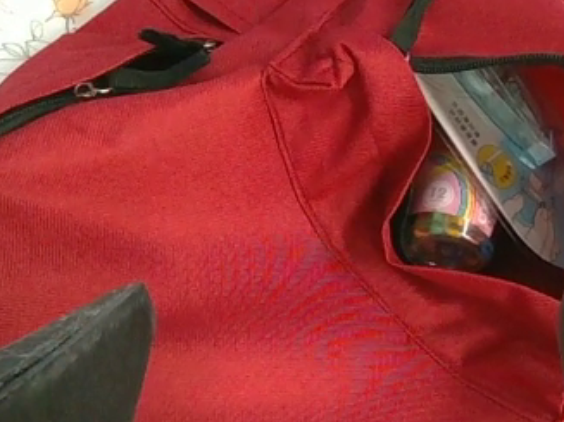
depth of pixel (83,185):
0.28 metres.
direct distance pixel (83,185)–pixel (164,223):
0.03 metres.
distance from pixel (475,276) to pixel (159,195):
0.14 metres.
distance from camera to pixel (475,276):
0.32 metres.
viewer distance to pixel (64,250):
0.27 metres.
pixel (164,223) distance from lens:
0.29 metres.
